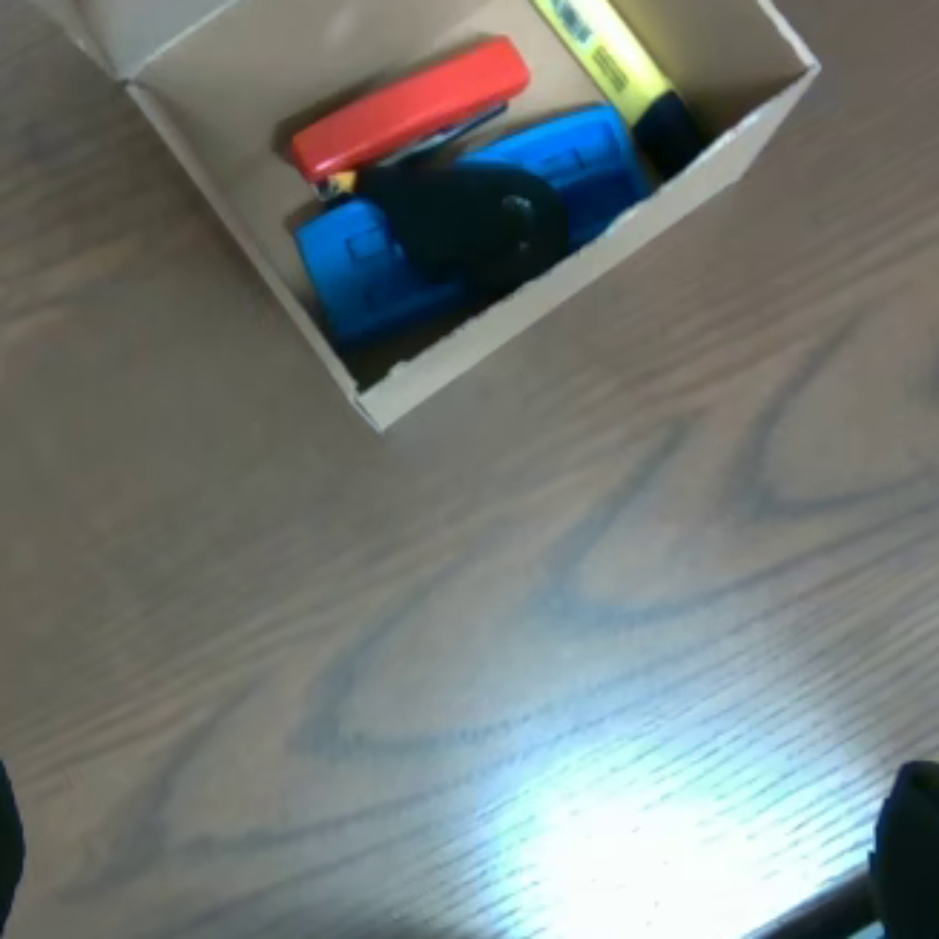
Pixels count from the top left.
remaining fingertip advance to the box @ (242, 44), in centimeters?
30.8 centimeters.
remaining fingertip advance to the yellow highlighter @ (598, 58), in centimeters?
36.2 centimeters.
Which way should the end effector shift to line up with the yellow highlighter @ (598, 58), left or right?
Looks like right.
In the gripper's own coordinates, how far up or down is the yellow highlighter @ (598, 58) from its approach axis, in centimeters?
It's 6.0 centimeters up in the gripper's frame.
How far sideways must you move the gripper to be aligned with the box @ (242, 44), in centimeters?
Something like 7.2 centimeters to the left.
